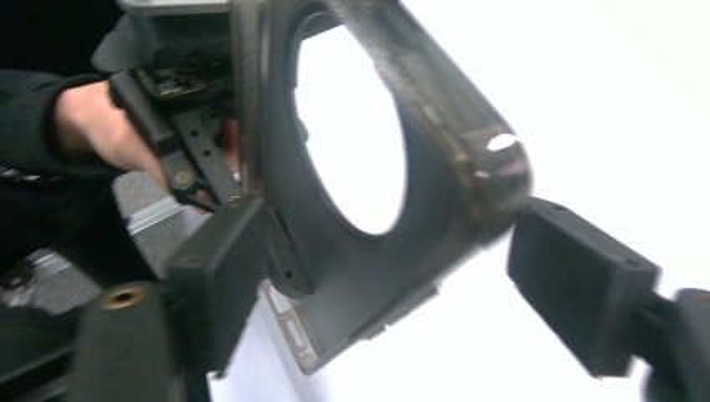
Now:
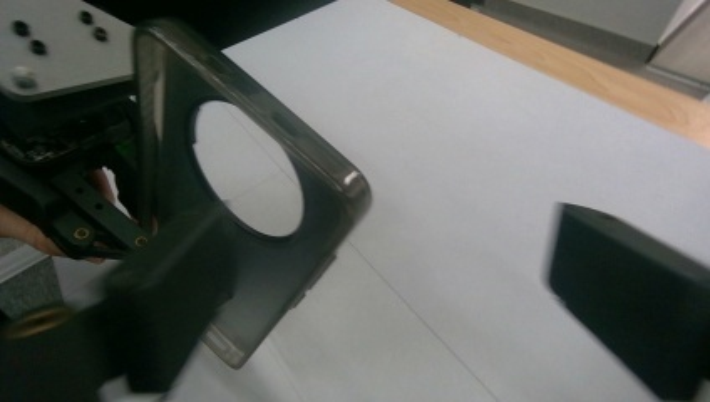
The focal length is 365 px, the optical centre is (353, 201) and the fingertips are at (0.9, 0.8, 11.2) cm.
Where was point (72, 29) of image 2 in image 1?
out of view
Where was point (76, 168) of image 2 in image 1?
[200, 110]
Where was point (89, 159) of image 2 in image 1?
[214, 104]
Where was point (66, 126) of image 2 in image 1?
[197, 64]
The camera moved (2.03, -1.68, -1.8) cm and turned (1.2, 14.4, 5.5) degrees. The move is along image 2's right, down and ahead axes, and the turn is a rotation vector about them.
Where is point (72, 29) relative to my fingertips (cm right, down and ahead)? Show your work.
Match in image 1: out of view, so can't triangulate
Depth ≈ 13.5 cm
Right of the camera ≈ -10.5 cm
Down from the camera ≈ -6.5 cm
From the fingertips = (right, down, depth) - fingertips = (-10.5, -6.5, 13.5) - (0.9, 0.8, 11.2) = (-11.4, -7.3, 2.3) cm
If I closed now, would that point be between the fingertips? no
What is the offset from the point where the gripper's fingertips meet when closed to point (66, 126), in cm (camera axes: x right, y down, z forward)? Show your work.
Match in image 1: (197, 64)
Lens distortion: small
Without the rotation = (197, 64) rotated by (-1.2, -14.4, -5.5) degrees = (59, 74)
Parallax in y = 74 - 126 = -52 px
Pixels from centre = 74 - 201 = -127 px
Depth = (focal length * move down - pixels from centre * move ahead) / parallax = (365 * (-1.68) - (-127) * (-1.8)) / (-52) = (-613.2 - 228.6) / (-52) = -841.8 / (-52) = 16.2 cm
Right of the camera ≈ -12.9 cm
Down from the camera ≈ -3.4 cm
From the fingertips = (right, down, depth) - fingertips = (-12.9, -3.4, 16.2) - (0.9, 0.8, 11.2) = (-13.8, -4.2, 5.0) cm
If I closed now, would that point be between the fingertips? no
